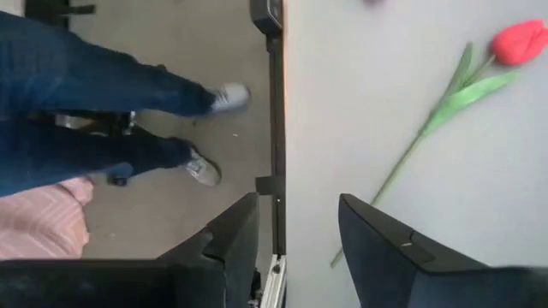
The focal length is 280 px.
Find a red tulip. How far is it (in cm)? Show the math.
Pixel: (520, 43)
Edge pixels: (514, 26), (528, 60)
Apparent span = sqrt((528 - 514)^2 + (60 - 26)^2) = 37 px
Real span ≈ 3.6 cm
Depth = focal length * real span / apparent span = 280 * 3.6 / 37 = 27.2 cm
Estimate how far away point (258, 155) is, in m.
1.275
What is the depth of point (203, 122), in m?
1.365
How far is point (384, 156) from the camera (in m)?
0.312
